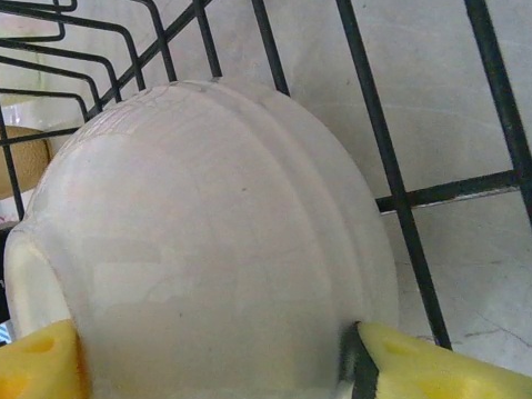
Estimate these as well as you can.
Q: Find the gripper displacement, left-right and up-down in the camera view, that aligns it with the bowl at <208, 251>. (in millimeters) Count left and up as positive.
A: +3, +22
Q: How far ahead of your fingertips is the bowl at <208, 251>, counting only the way the gripper faces? (in millimeters)
A: 5
